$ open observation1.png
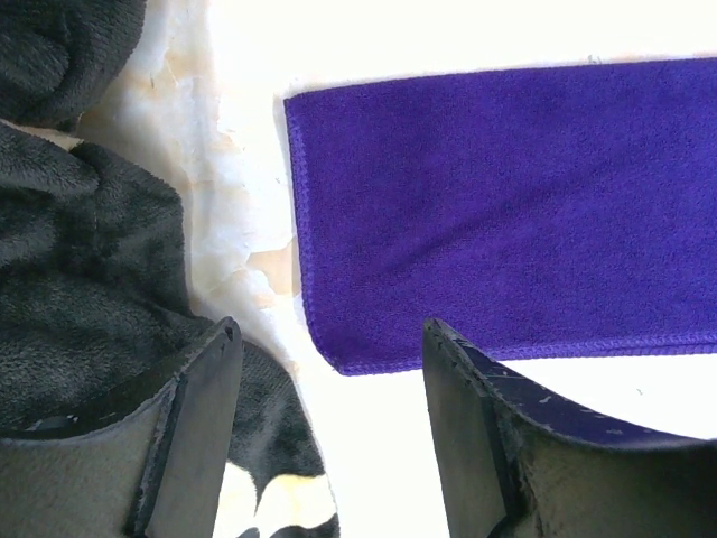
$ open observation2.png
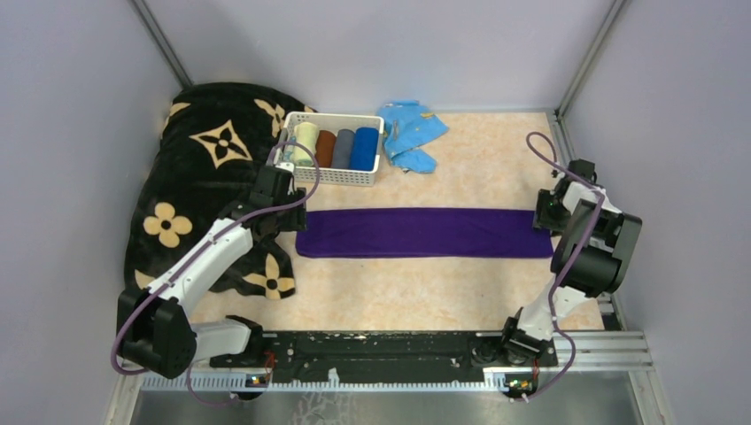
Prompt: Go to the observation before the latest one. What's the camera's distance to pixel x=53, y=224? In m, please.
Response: 0.176

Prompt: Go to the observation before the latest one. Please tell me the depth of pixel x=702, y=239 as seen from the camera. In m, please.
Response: 0.250

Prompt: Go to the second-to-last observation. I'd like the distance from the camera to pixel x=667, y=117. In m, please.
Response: 0.239

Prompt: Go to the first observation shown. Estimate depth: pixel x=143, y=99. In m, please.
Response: 0.227

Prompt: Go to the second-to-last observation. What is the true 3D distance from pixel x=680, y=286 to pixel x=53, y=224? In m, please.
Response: 0.291

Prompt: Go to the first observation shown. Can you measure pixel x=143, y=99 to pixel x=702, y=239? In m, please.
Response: 0.285

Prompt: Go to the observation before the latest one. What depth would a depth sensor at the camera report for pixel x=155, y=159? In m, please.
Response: 0.233

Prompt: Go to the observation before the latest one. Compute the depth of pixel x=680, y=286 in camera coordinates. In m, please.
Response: 0.254

